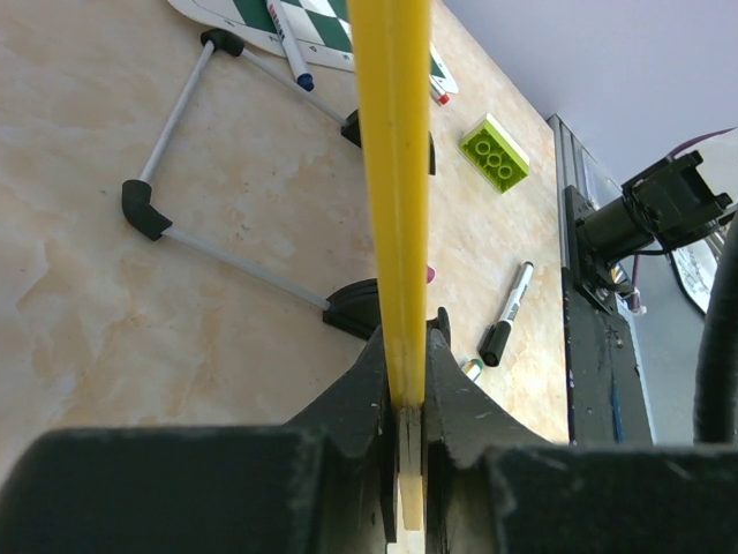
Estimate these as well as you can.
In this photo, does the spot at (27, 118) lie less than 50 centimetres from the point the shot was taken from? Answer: Yes.
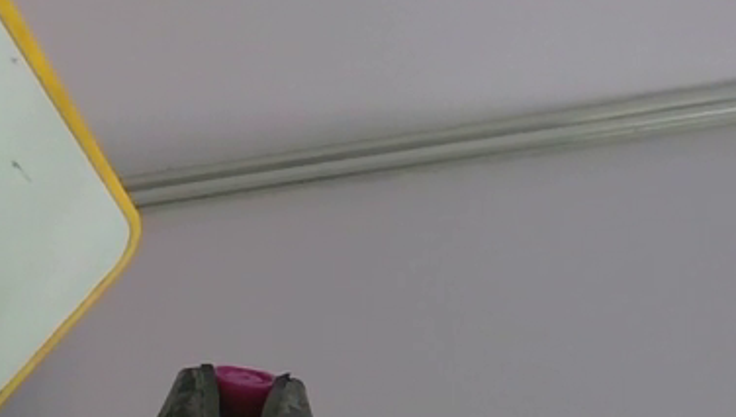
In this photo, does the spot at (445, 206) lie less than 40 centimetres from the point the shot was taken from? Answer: No.
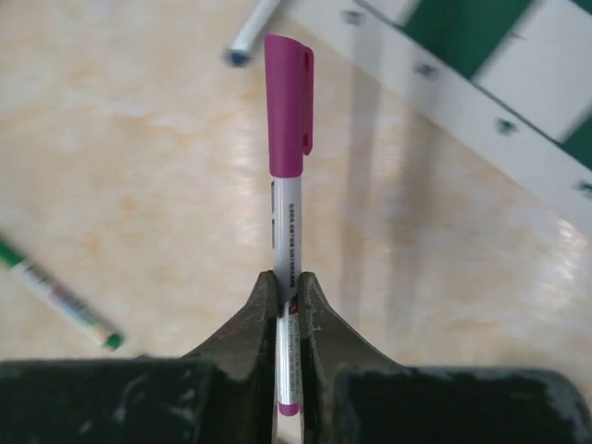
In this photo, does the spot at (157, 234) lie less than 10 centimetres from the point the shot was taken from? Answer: No.
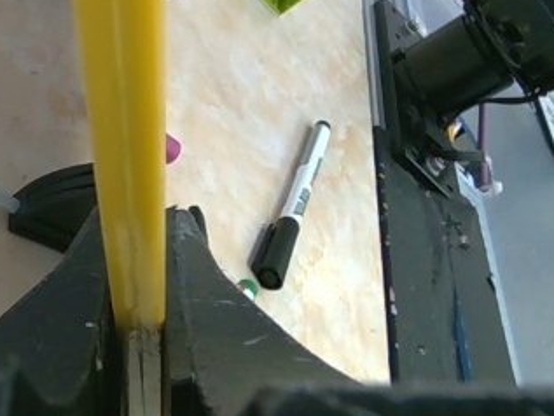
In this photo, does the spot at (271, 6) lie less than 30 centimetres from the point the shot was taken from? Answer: No.
